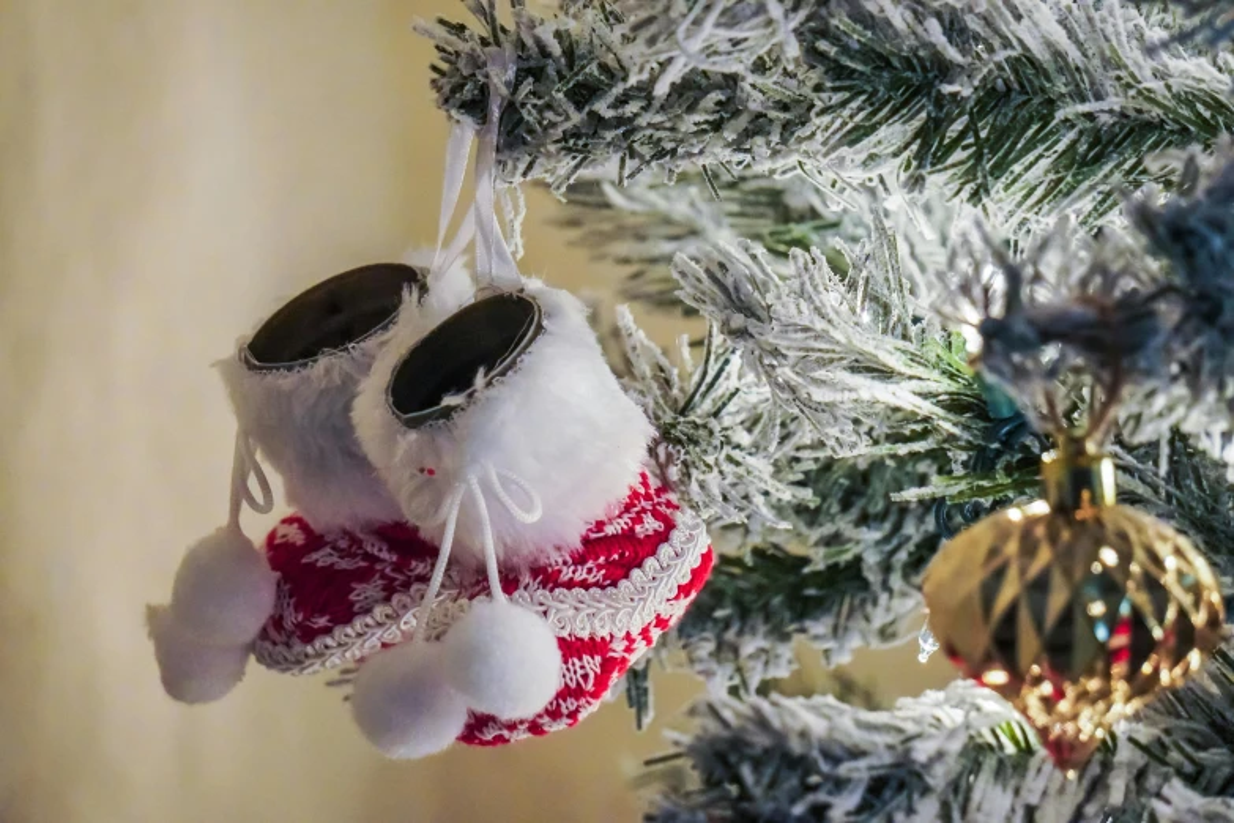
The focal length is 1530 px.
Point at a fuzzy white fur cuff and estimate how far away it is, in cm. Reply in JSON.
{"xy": [514, 439], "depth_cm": 34.8}
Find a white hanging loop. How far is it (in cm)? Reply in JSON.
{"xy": [486, 185], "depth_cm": 36.4}
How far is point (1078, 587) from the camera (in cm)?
26.2
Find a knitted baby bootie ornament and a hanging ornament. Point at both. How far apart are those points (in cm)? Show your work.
Knitted baby bootie ornament: at (494, 491), depth ≈ 35.2 cm
Hanging ornament: at (438, 500), depth ≈ 35.3 cm
Gap across the image ≈ 1.3 cm
Depth gap = 35.3 - 35.2 = 0.1 cm
Distance = sqrt(gap across the image^2 + depth gap^2) = sqrt(1.3^2 + 0.1^2) = 1.3 cm
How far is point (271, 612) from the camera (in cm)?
39.8
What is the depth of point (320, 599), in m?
0.391
